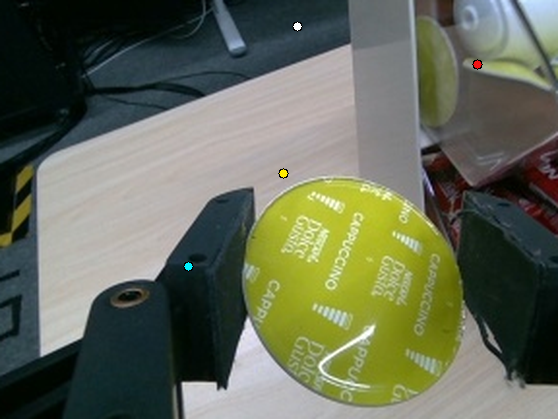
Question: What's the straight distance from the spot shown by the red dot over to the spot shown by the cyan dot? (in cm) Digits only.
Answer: 14

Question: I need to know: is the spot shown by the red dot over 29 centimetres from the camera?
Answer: no

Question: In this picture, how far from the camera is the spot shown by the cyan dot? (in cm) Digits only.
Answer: 7

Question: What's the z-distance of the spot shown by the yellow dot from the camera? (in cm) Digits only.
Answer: 40

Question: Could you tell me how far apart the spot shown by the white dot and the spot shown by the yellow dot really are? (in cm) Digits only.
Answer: 161

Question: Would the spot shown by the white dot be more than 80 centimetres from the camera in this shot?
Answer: yes

